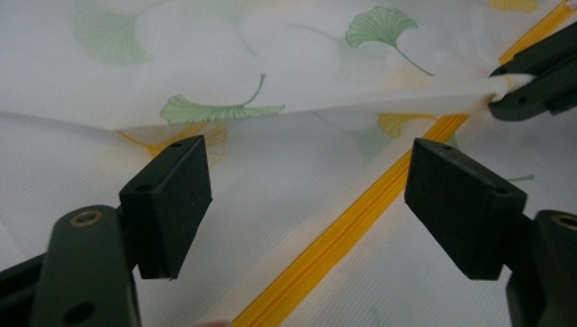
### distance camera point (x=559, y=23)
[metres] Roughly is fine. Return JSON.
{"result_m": 0.21}

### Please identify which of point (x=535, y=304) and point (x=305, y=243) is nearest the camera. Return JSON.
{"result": "point (x=535, y=304)"}

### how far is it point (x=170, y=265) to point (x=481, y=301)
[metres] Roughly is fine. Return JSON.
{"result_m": 0.12}

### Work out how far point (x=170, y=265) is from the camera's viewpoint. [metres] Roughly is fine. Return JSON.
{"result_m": 0.07}

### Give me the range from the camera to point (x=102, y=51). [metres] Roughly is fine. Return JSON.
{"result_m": 0.15}

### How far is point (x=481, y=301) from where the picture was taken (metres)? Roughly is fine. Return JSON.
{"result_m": 0.12}

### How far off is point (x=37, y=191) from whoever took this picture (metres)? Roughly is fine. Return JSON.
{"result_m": 0.12}

